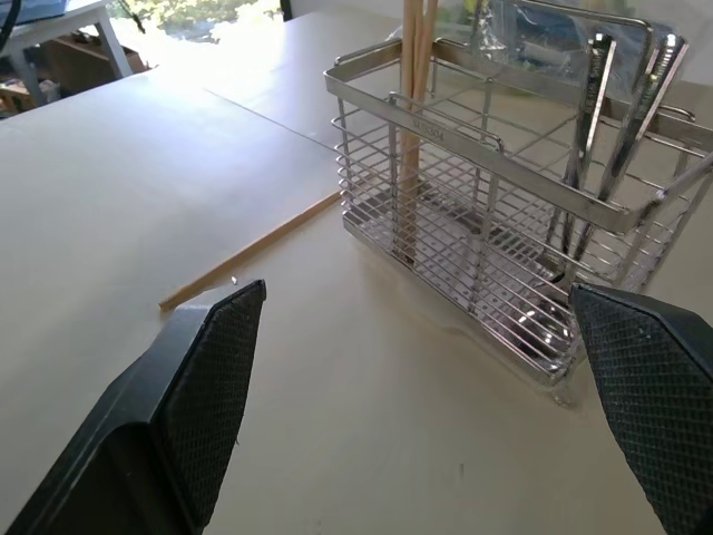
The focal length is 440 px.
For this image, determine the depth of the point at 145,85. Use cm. The point at 145,85 sits about 67.5 centimetres away.
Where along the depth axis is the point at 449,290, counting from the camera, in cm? 31.8 centimetres or so.
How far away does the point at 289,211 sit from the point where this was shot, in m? Roughly 0.410 metres from the viewpoint.
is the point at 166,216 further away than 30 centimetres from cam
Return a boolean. True
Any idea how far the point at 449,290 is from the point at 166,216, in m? About 0.276 metres.
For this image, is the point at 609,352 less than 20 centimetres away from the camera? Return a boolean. True
